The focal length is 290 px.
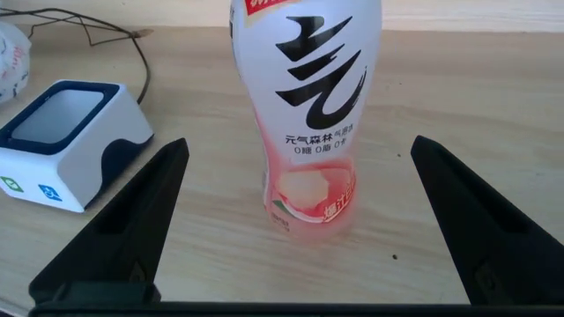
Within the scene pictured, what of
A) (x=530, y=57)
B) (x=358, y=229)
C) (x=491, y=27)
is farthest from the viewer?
(x=491, y=27)

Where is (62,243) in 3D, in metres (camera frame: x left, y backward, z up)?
(0.174, -0.226, -0.069)

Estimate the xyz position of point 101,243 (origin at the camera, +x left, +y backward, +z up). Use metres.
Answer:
(0.043, -0.069, -0.021)

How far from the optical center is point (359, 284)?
17.8 centimetres

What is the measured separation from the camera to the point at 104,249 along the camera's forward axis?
6.7 centimetres

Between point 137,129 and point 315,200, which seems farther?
point 137,129

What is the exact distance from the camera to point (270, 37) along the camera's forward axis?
0.102 metres

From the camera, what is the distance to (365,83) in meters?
0.124

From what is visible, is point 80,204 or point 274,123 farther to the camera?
point 80,204

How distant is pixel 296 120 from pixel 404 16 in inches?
15.29

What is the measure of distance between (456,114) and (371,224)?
6.14 inches

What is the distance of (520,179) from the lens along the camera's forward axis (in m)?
0.218

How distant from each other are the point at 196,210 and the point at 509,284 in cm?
20.6

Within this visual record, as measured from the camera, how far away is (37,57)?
1.759 ft

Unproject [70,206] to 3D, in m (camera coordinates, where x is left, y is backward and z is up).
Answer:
(0.180, -0.242, -0.042)

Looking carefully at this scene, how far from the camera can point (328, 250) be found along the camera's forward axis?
0.644 feet

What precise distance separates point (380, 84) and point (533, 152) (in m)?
0.156

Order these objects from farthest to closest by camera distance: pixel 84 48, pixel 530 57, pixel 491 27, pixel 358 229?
pixel 84 48, pixel 491 27, pixel 530 57, pixel 358 229

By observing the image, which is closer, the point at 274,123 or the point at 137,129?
the point at 274,123

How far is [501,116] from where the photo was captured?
269 millimetres

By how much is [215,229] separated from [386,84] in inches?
9.70

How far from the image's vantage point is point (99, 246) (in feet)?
0.222
